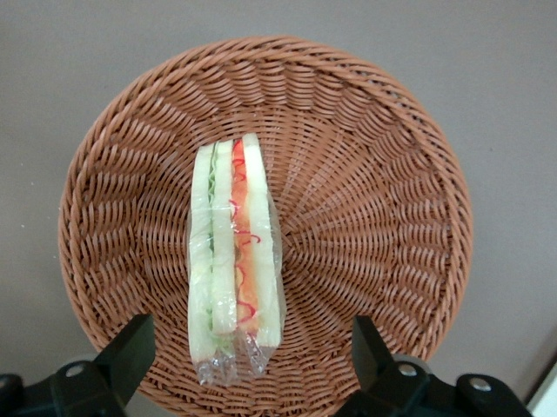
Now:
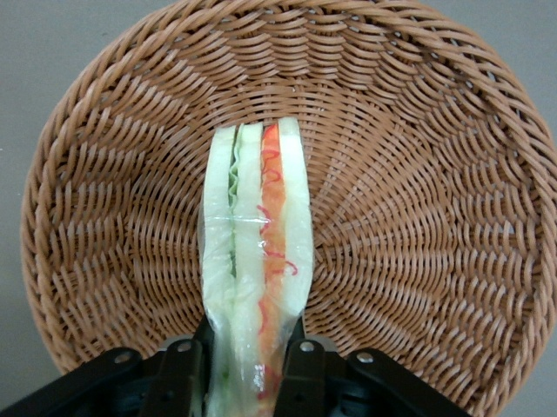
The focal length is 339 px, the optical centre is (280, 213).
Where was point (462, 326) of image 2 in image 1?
[408, 285]
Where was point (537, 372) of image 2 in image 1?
[480, 320]
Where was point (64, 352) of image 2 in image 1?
[99, 333]
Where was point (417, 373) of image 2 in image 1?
[379, 329]
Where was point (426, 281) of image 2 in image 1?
[377, 253]
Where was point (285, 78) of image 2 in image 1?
[248, 107]
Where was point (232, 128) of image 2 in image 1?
[210, 146]
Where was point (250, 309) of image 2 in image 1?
[229, 275]
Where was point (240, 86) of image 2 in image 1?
[213, 116]
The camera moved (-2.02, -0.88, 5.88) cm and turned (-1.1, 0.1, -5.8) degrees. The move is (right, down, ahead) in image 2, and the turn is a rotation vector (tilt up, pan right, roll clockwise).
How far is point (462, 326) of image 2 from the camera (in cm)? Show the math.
Same point in image 1: (408, 285)
Lens distortion: small
Corrected for the turn = (408, 285) rotated by (1.1, -0.1, 5.8) degrees = (399, 291)
Shift in x = 399 - 462 = -63 px
Pixels from centre = 399 - 280 = 119 px
Depth = (focal length * move right - pixels from centre * move ahead) / shift = (339 * (-2.02) - 119 * 5.88) / (-63) = (-684.78 - 699.72) / (-63) = -1384.5 / (-63) = 22.0 cm
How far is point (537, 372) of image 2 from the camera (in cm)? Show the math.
Same point in image 1: (480, 320)
Lens distortion: small
Corrected for the turn = (480, 320) rotated by (1.1, -0.1, 5.8) degrees = (467, 332)
Shift in x = 467 - 537 = -70 px
Pixels from centre = 467 - 280 = 187 px
Depth = (focal length * move right - pixels from centre * move ahead) / shift = (339 * (-2.02) - 187 * 5.88) / (-70) = (-684.78 - 1099.56) / (-70) = -1784.34 / (-70) = 25.5 cm
